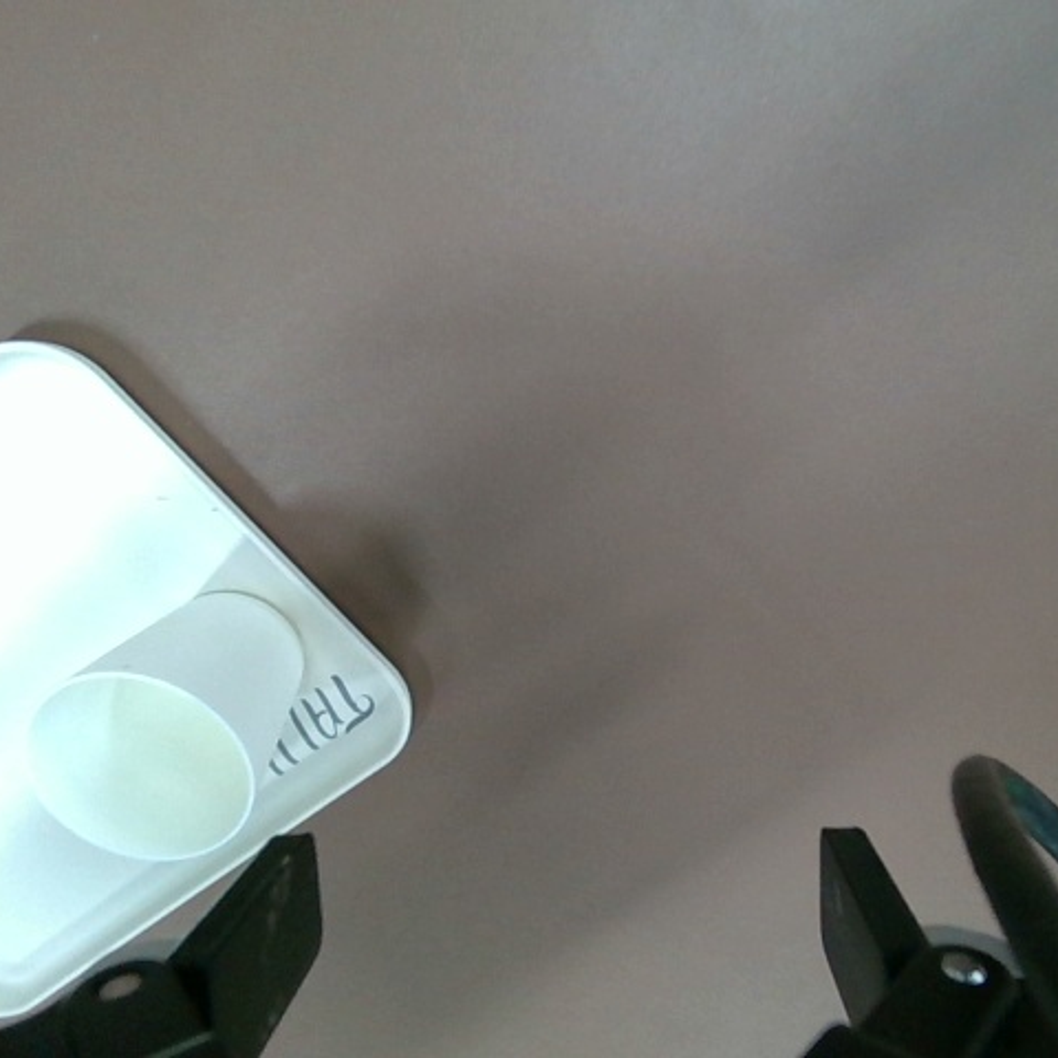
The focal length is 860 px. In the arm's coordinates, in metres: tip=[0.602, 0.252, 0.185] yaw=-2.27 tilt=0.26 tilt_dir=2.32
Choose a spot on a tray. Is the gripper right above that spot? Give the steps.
Tray: at (5, 463)
Spot straight below the gripper: (606, 510)
Gap right in the image ≈ -0.233 m
Gap up in the image ≈ 0.022 m
Image right, in the arm's axes = (cos(yaw), sin(yaw)) = (cos(-2.27), sin(-2.27)) = (-0.644, -0.765)
Image up, in the arm's axes = (-sin(yaw), cos(yaw)) = (0.765, -0.644)
Move = gap right × image right + gap up × image up = -0.233 × (-0.644, -0.765) + 0.022 × (0.765, -0.644) = (0.167, 0.164) m
Goal = tip + move = (0.602, 0.252) + (0.167, 0.164) = (0.769, 0.416) m
Distance to move = √(0.167² + 0.164²) = 0.234 m
Lined up (within 0.02 m)? 0.234 ≥ 0.02, so no
